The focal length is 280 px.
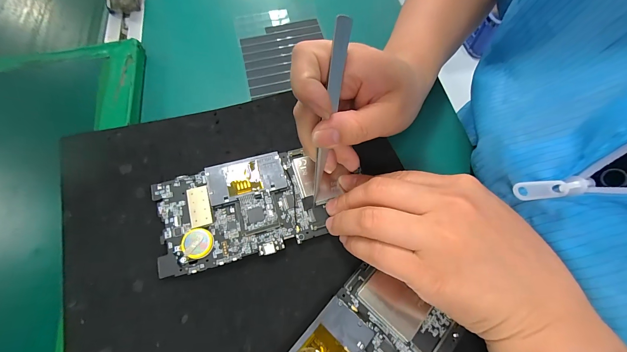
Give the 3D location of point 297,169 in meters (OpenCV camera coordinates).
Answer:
(-0.013, -0.005, 0.225)

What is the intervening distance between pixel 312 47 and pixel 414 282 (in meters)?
0.142

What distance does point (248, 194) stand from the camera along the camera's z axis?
8.33 inches

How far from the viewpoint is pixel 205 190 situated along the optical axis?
0.209m

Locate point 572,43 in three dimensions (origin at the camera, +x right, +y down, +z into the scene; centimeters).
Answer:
(17.1, -8.8, 18.7)

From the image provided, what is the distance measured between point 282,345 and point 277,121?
0.174 m

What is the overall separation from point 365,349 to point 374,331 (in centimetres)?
1.2

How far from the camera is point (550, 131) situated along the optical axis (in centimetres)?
17.5

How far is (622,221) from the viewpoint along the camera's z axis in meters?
0.139

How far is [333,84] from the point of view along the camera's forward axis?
6.77 inches

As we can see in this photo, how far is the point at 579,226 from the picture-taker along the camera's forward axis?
15.0cm

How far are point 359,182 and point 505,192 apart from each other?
0.096 metres

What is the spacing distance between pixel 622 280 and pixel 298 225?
0.586 feet

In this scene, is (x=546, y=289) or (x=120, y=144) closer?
(x=546, y=289)

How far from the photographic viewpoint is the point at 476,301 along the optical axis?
0.464 feet

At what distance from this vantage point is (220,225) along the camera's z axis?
0.202m

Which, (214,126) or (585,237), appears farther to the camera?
(214,126)

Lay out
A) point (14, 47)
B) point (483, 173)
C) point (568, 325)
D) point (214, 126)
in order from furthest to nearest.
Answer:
point (14, 47), point (214, 126), point (483, 173), point (568, 325)

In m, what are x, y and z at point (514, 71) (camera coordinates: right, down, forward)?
(0.160, -0.084, 0.226)

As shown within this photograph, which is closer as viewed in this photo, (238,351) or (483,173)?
(238,351)

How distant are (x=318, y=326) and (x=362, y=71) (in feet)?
0.520

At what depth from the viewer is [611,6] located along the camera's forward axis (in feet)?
0.546

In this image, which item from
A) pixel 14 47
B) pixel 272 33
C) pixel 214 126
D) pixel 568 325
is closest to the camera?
pixel 568 325
